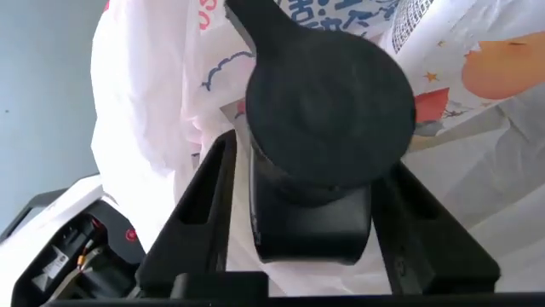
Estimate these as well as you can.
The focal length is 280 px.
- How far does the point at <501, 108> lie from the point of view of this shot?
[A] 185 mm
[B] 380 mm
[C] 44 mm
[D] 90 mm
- A
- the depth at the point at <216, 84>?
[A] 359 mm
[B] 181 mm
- B
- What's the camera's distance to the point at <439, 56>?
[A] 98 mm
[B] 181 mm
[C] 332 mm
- A
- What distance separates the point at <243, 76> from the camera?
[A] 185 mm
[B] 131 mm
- A
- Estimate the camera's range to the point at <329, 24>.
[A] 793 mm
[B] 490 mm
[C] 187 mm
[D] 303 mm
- C
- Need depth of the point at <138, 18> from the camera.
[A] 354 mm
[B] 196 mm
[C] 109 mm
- C
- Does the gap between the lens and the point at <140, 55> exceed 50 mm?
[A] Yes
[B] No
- A
